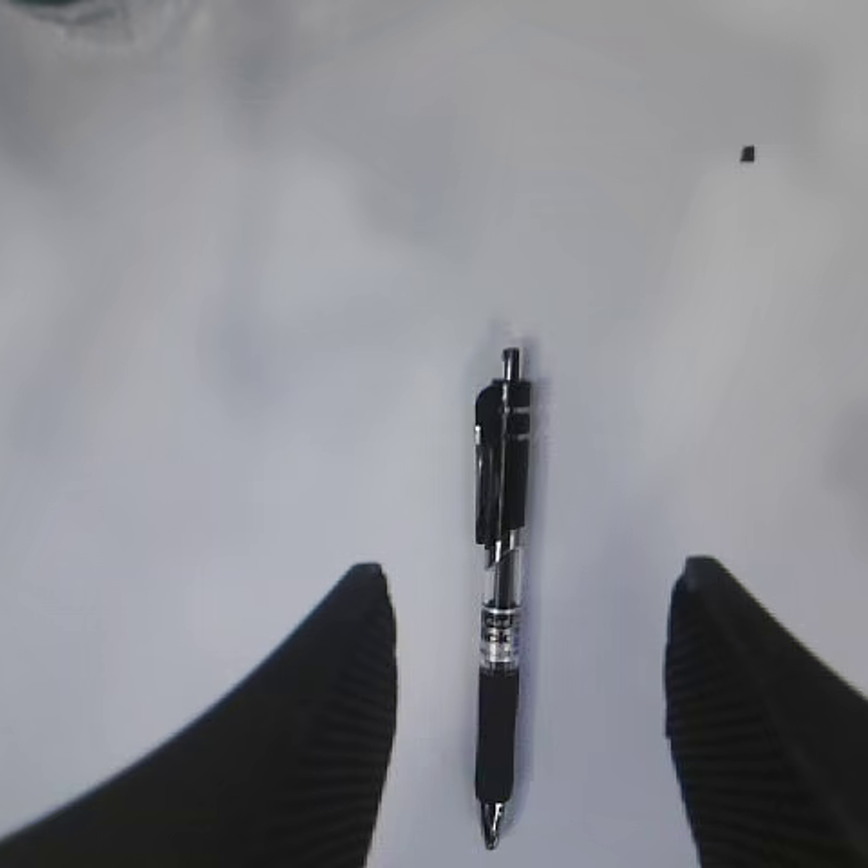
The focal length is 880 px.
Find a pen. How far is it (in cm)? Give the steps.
Location: (503, 579)
Edge pixels: (503, 349), (503, 820)
Size in the image = 820 - 349 = 471 px
Physical size ~ 13.9 cm
Distance from the camera = focal length * physical size / size in the image = 880 * 13.9 / 471 = 26.0 cm
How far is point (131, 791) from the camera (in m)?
0.069
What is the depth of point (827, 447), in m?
0.254
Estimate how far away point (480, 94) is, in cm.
25.0
